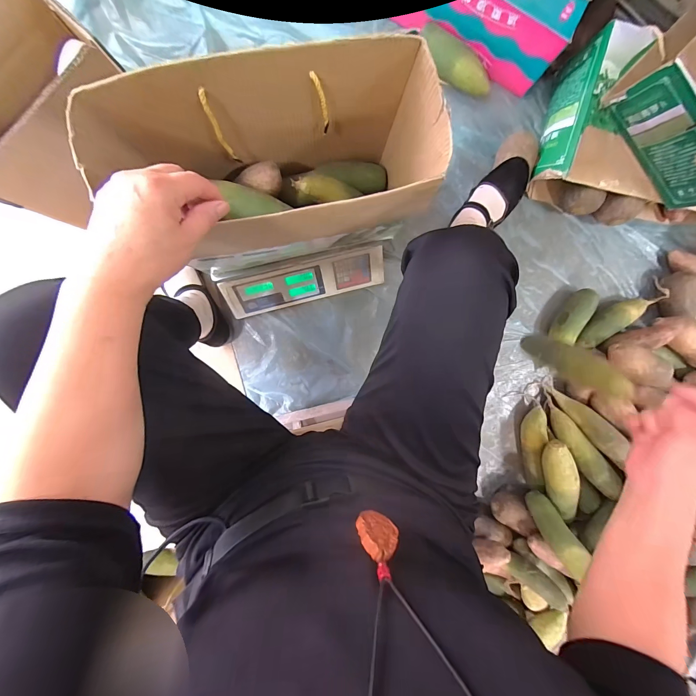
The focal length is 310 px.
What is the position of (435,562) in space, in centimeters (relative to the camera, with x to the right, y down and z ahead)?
(7.0, 17.0, 24.4)

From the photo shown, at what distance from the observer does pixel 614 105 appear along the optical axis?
21.75 inches

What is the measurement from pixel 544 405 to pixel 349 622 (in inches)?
28.43

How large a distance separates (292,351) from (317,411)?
0.489 feet

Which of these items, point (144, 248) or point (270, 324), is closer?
point (144, 248)

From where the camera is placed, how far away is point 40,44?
18.67 inches

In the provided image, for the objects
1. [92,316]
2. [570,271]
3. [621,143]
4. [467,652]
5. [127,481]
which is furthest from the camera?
[570,271]

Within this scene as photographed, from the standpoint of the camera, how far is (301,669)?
0.514 feet

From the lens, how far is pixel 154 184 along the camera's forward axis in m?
0.222

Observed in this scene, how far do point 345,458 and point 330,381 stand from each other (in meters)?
0.370

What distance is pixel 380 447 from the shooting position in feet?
1.212

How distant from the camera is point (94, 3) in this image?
593 mm

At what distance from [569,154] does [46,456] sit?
0.863 m

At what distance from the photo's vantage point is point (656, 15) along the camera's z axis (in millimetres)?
644

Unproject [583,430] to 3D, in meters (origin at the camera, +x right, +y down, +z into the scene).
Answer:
(0.518, 0.181, 0.677)

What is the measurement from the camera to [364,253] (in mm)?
614

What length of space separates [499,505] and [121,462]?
0.769 m

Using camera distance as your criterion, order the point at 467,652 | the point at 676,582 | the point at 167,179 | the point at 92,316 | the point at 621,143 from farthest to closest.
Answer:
1. the point at 621,143
2. the point at 676,582
3. the point at 167,179
4. the point at 92,316
5. the point at 467,652

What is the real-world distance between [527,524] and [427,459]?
0.538 meters

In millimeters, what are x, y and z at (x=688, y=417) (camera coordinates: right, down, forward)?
(362, 74, 326)

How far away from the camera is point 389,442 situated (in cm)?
36.7

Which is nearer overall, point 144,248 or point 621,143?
point 144,248

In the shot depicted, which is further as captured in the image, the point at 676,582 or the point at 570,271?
the point at 570,271
